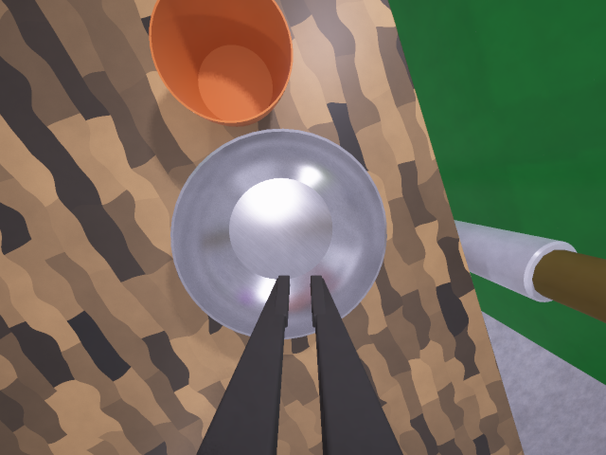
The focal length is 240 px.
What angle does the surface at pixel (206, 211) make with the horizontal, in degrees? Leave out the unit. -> 44
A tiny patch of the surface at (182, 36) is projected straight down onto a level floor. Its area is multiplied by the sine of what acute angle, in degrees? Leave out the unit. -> 12
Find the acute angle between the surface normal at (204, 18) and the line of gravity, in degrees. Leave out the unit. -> 78
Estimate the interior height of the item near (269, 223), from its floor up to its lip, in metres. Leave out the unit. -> 0.06
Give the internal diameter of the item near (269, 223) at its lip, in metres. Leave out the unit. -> 0.20
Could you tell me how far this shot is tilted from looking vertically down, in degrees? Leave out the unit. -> 13
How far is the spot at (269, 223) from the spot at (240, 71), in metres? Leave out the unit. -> 0.16
